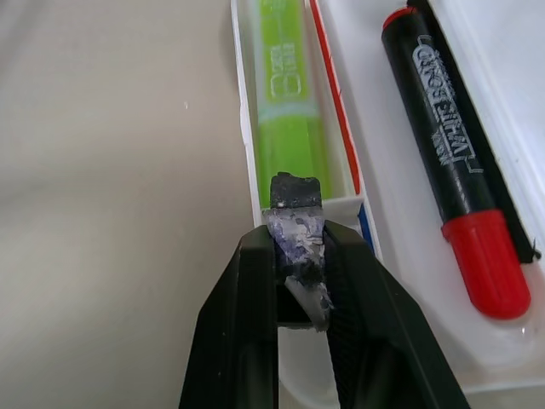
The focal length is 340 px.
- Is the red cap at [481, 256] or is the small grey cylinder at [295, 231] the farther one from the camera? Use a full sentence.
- Between the small grey cylinder at [295, 231] and the red cap at [481, 256], the one that lies farther from the camera is the red cap.
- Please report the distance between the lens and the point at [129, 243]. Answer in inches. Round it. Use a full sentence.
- The camera sees the point at [129, 243] at a depth of 5 inches.
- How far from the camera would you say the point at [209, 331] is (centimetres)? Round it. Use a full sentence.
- From the lens, the point at [209, 331] is about 6 centimetres away.
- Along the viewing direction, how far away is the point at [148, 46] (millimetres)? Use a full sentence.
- The point at [148, 46] is at a depth of 164 millimetres.
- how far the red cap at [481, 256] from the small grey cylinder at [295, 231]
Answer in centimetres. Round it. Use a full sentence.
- The segment joining the red cap at [481, 256] and the small grey cylinder at [295, 231] has a length of 7 centimetres.
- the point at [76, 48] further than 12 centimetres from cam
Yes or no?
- Yes.
